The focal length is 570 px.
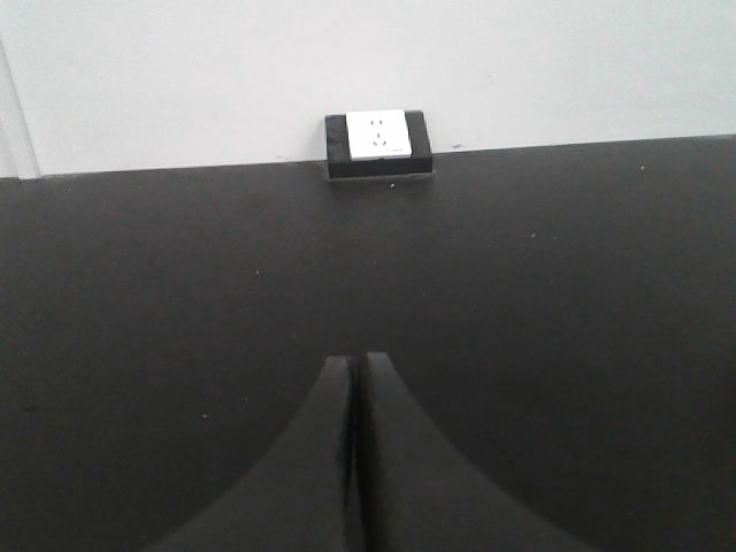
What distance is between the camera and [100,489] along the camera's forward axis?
0.331 metres

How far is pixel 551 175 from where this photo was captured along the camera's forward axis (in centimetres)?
77.3

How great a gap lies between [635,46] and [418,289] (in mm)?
573

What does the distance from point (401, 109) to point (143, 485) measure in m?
0.650

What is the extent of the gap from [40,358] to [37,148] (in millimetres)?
487

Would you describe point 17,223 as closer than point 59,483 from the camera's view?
No

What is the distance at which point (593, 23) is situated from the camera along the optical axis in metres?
0.813

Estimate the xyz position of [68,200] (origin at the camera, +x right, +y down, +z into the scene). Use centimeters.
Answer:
(-37.7, -6.5, 75.0)

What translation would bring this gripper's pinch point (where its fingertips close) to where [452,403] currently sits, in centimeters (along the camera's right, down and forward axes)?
(6.5, 7.4, 26.6)

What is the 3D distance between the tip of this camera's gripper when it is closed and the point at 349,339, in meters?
0.338

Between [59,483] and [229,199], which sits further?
[229,199]

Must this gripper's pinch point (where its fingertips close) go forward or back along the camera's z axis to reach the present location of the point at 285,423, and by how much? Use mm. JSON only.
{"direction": "forward", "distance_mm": 255}

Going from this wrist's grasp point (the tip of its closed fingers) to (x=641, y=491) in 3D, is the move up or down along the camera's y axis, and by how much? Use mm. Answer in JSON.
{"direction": "down", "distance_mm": 108}

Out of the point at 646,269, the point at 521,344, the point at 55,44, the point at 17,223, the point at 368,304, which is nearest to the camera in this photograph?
the point at 521,344

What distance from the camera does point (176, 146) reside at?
0.841m

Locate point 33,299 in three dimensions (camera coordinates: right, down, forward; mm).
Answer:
(-298, 46, 529)

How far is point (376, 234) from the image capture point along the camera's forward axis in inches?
24.84

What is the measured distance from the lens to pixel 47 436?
0.370 m

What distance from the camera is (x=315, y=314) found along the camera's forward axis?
19.34 inches

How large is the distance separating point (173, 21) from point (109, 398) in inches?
21.53

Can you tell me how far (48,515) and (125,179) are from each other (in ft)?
1.890

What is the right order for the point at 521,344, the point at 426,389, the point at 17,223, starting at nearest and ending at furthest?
the point at 426,389 < the point at 521,344 < the point at 17,223

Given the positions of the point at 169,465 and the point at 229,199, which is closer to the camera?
the point at 169,465

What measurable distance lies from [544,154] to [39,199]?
71.2 centimetres

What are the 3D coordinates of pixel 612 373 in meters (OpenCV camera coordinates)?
(0.186, 0.090, 0.418)

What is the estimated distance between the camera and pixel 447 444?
0.082 meters

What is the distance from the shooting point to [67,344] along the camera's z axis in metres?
0.463
